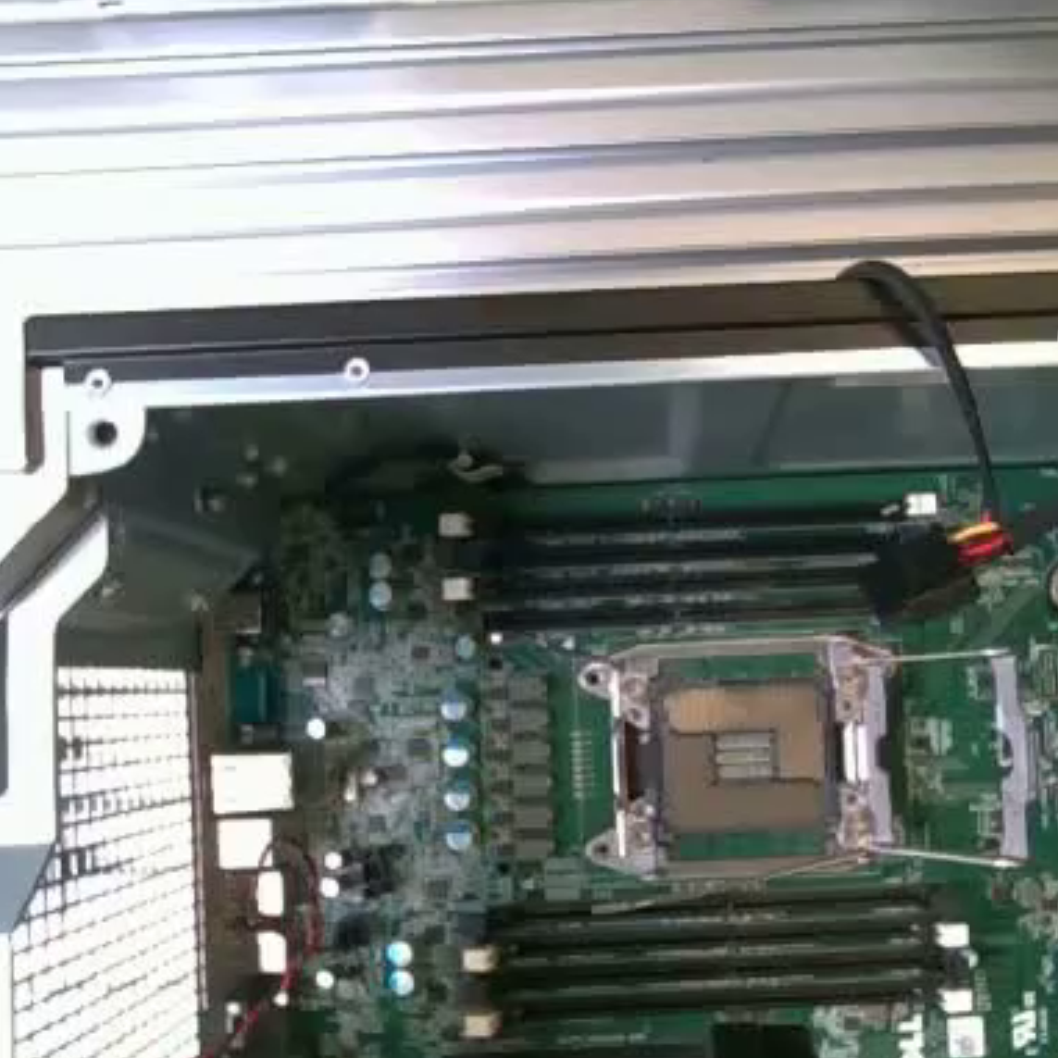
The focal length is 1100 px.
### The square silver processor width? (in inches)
About 3.4 in.

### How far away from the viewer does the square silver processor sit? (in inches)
About 14.2 in.

